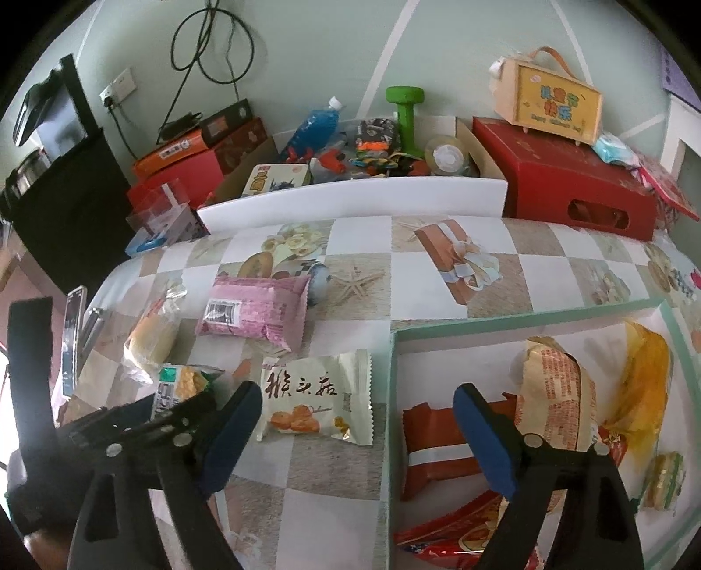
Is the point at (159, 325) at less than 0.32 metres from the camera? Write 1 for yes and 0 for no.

1

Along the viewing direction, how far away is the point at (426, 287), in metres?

0.219 metres.

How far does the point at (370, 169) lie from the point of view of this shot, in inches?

15.6 inches.

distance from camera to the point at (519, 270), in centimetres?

21.1 centimetres.

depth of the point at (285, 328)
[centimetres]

19.4 centimetres.

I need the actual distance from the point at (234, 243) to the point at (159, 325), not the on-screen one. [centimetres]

13.4 centimetres.

